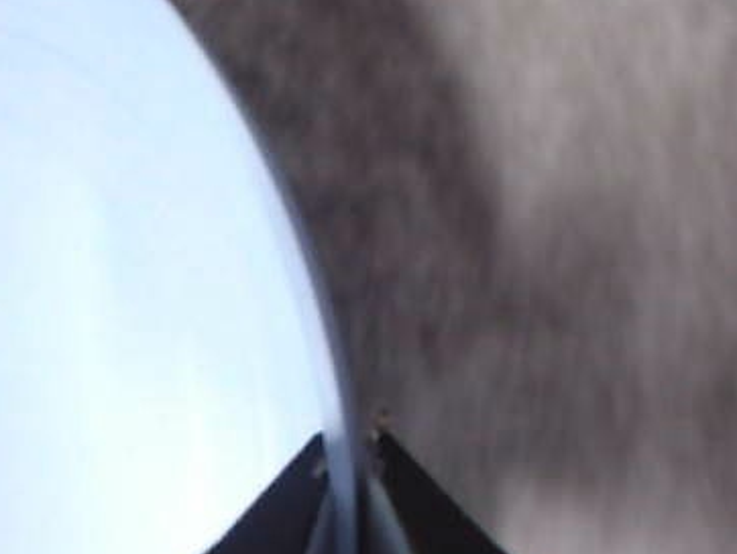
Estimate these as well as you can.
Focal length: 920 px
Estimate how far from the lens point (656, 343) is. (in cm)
Maybe 12.5 cm.
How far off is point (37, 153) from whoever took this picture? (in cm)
About 15.9 cm.
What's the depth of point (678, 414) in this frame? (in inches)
About 4.9 in.
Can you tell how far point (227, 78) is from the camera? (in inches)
Estimated at 6.2 in.
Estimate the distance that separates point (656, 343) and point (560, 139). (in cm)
Roughly 3.1 cm in a straight line.
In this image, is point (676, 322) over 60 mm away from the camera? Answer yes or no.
yes
